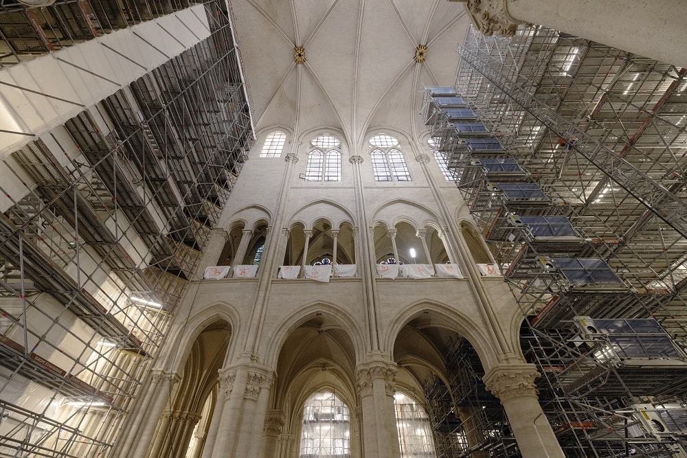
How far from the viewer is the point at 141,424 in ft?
26.9

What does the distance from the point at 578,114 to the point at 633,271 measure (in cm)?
524

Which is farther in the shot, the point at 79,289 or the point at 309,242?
the point at 309,242

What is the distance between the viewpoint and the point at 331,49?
1862 centimetres

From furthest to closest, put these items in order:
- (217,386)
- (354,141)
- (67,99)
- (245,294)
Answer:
1. (354,141)
2. (217,386)
3. (245,294)
4. (67,99)

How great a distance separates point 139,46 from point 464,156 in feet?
37.9

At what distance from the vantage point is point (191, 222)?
11.3 m

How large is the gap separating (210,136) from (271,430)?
1193 centimetres

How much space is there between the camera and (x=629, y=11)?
10.3ft

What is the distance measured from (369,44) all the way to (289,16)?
4759 mm

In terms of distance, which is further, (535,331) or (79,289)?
(535,331)

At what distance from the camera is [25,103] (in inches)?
215

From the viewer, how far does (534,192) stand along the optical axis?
10.3 m

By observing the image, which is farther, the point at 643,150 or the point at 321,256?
the point at 321,256

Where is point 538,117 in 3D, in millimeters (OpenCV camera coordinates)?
(6259, -3564, 10117)

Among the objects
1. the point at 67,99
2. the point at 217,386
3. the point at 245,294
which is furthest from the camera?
the point at 217,386

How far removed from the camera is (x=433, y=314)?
10.5 m

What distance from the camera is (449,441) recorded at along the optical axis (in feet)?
44.1

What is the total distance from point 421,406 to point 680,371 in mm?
12684

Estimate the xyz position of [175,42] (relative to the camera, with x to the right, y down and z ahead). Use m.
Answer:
(-4.80, -5.34, 9.02)

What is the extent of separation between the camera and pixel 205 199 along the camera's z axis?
12109mm

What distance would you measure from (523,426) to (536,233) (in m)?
5.06

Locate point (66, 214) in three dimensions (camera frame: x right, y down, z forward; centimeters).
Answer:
(-623, -32, 711)
